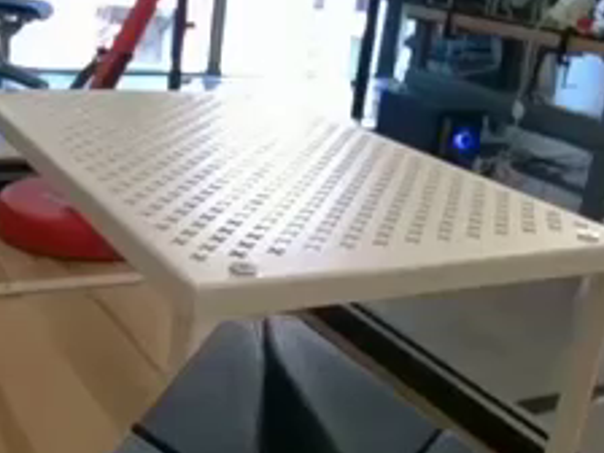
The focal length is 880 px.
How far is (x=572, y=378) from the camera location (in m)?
0.42

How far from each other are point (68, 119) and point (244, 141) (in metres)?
0.10

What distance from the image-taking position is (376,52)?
4133 mm

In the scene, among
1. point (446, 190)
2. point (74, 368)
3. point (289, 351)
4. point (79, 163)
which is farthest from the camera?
point (74, 368)

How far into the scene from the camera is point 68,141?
1.429 feet

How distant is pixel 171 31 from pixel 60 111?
144.67 inches

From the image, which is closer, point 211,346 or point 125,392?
point 211,346

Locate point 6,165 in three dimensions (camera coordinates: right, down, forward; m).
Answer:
(-0.273, -0.056, 0.784)

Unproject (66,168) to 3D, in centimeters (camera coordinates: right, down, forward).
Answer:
(-10.8, -2.6, 39.3)

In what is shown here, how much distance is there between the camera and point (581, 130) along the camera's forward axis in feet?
11.16

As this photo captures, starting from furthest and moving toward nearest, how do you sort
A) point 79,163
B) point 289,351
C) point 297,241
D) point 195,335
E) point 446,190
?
point 446,190 → point 79,163 → point 297,241 → point 195,335 → point 289,351

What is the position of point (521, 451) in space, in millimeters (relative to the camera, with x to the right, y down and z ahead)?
(113, 118, 477)

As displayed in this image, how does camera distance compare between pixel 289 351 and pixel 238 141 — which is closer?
pixel 289 351

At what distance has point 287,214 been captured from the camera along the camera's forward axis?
370 mm

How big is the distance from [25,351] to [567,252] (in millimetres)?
304

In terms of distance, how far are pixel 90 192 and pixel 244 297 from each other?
0.11 meters

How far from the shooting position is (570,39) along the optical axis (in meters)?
2.95

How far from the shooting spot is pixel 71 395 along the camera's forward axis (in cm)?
46.4

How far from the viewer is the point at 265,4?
4.16m

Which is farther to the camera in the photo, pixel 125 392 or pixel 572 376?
pixel 125 392

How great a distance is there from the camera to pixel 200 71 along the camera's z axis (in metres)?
4.18

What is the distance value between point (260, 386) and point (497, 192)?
37.7 centimetres

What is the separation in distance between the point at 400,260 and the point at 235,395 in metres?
0.25
